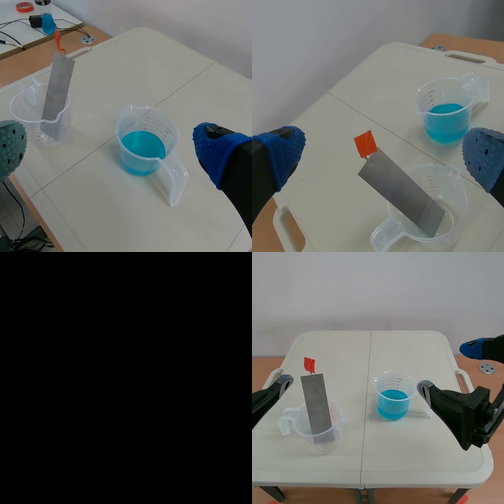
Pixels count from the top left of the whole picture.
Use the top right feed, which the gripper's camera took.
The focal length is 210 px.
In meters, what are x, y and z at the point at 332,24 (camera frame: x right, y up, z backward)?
(-0.155, 0.345, -0.705)

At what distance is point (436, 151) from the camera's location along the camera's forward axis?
0.38m

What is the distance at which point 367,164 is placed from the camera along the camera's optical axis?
0.832 ft

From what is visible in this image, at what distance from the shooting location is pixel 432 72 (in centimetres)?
53.4

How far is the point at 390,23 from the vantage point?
86.1 centimetres

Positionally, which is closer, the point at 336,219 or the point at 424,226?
the point at 424,226

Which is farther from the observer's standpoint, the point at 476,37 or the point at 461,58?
the point at 476,37

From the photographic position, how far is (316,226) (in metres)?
0.36

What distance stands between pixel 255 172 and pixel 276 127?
69.7 cm

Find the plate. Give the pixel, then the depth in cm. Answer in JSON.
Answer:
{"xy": [400, 192], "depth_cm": 27.6}

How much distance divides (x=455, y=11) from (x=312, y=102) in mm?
881

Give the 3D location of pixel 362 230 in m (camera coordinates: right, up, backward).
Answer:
(-0.025, -0.168, -0.333)

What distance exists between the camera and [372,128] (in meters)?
0.47

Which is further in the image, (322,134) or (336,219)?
(322,134)

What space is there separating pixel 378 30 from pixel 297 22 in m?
0.33

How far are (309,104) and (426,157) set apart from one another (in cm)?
52.2

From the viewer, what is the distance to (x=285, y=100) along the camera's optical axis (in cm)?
69.0

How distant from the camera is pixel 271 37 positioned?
0.59 meters
